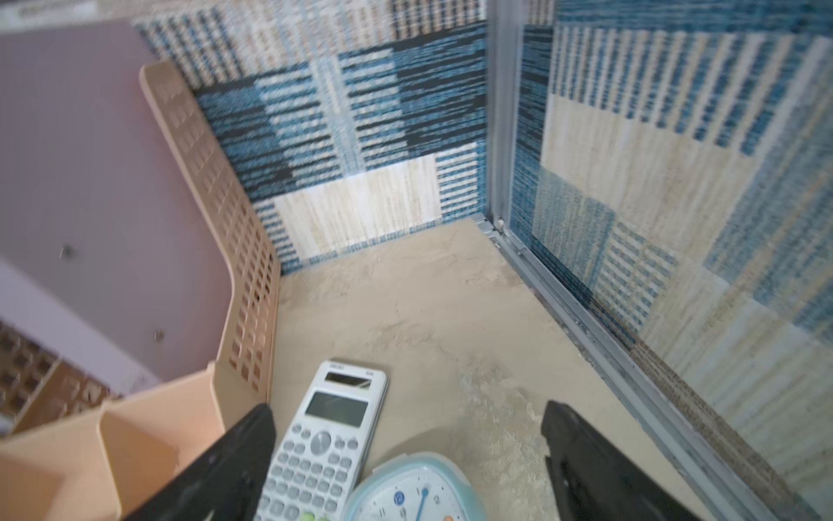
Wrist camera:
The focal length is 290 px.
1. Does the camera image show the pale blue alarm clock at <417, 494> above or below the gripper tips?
The pale blue alarm clock at <417, 494> appears below the gripper tips in the camera image.
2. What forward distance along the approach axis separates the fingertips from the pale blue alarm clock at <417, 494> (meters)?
Roughly 0.057 m.
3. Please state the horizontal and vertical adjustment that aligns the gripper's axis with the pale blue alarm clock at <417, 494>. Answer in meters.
Move the gripper 0.003 m to the right and 0.151 m down.
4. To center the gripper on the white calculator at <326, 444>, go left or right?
Easy: left.
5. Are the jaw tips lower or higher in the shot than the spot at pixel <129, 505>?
The jaw tips are higher in the shot.
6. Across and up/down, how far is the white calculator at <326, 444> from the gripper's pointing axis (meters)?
The in-plane displacement from the gripper axis to the white calculator at <326, 444> amounts to 0.078 m to the left and 0.168 m down.
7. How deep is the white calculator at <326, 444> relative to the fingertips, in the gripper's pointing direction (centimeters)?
Something like 10.2 cm.
